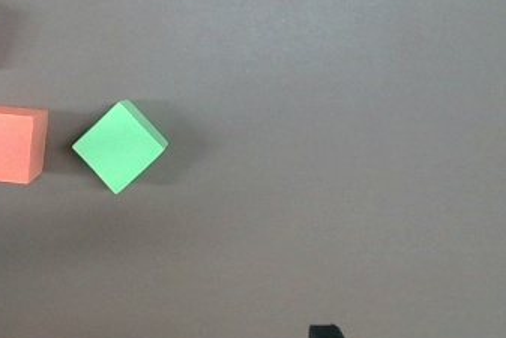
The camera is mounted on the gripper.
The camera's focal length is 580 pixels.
Operator: From the gripper, is the green block at x=122, y=143 toward the right or left edge of the image?
Robot: left
Operator: The gripper should back off from the orange block at x=5, y=141; which way should it move sideways?
Robot: right
